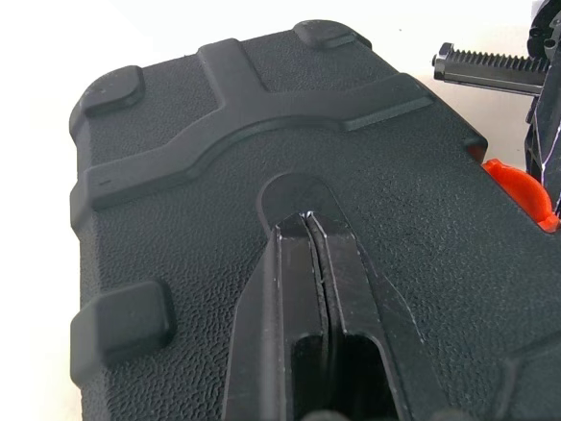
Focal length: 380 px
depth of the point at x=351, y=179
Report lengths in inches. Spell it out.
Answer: Five inches
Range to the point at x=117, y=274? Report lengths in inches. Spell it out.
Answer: Four inches
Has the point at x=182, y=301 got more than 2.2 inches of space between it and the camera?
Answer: Yes
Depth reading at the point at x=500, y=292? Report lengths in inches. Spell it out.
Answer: Four inches
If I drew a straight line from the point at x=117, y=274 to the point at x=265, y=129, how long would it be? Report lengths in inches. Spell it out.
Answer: Three inches
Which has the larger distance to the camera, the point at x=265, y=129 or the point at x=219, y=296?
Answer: The point at x=265, y=129
